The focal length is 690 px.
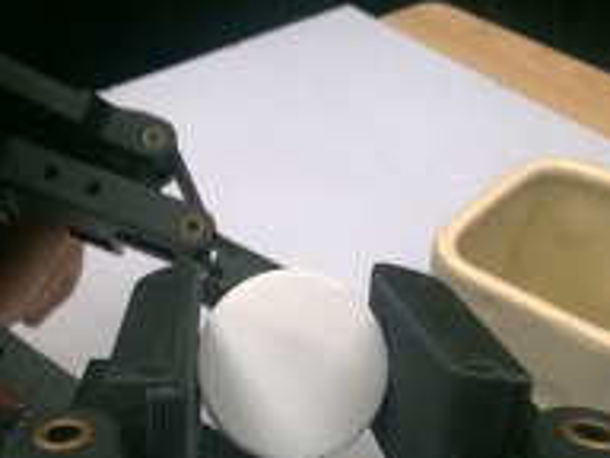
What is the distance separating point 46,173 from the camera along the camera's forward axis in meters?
0.148

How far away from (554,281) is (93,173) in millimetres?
213

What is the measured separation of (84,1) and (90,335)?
758 mm

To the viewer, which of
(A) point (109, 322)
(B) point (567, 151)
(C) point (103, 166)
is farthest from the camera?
(B) point (567, 151)

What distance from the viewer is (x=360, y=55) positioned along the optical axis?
611 mm

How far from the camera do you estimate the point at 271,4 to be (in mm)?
1191

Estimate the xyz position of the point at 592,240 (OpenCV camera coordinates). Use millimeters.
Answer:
(109, 5, 283)

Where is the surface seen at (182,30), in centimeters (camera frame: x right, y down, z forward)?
(-19.8, -31.5, 110.3)

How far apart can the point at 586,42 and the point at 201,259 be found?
70.28 inches

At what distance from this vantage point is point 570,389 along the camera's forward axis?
221mm

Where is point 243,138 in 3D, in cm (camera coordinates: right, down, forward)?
(-4.7, -6.6, 51.0)

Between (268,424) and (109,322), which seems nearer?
(268,424)

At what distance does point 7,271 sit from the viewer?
17.9cm

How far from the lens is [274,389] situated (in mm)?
87

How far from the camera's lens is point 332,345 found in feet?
0.294

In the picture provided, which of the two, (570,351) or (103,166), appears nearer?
(103,166)

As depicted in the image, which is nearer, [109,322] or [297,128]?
[109,322]

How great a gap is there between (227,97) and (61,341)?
0.908 ft

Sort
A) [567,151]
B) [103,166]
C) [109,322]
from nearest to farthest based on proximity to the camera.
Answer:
[103,166], [109,322], [567,151]

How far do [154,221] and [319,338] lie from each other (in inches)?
2.78

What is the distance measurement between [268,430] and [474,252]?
19.4 cm

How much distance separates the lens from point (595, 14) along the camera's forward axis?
5.581 ft

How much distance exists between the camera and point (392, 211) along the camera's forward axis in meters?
0.437
